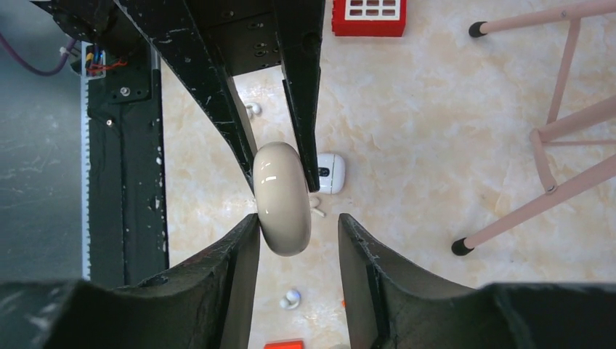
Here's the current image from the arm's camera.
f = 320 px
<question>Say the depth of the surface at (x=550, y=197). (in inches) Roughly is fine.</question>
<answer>11 in.</answer>
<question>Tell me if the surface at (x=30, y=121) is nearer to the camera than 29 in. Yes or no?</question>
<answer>yes</answer>
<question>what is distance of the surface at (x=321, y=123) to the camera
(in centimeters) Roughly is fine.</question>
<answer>Looks like 45 cm.</answer>
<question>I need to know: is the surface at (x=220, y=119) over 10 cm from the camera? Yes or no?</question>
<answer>yes</answer>
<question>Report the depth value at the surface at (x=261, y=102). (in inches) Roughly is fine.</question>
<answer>18 in, roughly.</answer>
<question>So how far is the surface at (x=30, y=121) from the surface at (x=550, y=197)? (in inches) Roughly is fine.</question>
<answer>28 in</answer>
